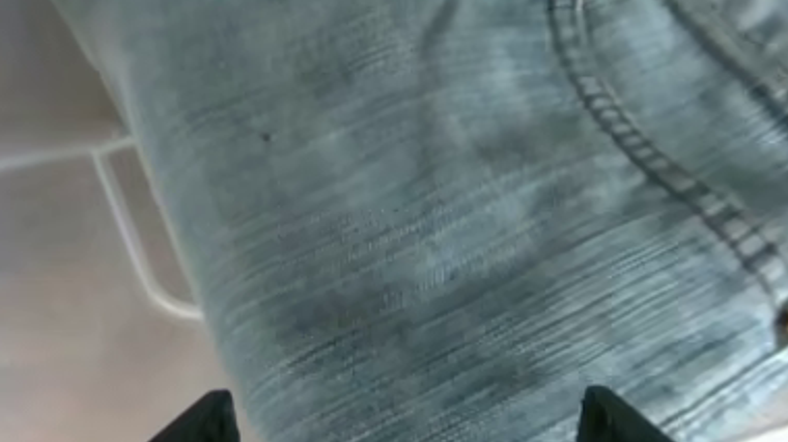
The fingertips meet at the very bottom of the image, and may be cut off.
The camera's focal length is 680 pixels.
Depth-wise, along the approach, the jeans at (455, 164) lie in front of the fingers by 5.1cm.
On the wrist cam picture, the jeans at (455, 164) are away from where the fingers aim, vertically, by 1.7cm up.
